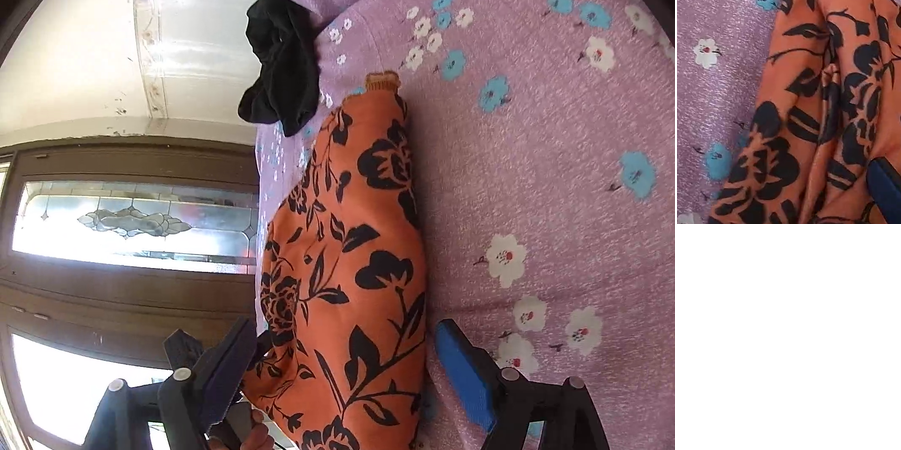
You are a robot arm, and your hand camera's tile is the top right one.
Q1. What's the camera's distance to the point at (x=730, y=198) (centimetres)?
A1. 9.3

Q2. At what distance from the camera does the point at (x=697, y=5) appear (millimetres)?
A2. 152

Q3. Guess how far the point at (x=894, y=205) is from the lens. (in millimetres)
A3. 85

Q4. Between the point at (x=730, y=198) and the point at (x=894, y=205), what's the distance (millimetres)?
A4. 65

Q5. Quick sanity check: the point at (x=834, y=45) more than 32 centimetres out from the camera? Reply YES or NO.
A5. NO

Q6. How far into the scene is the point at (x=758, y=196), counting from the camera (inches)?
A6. 3.9

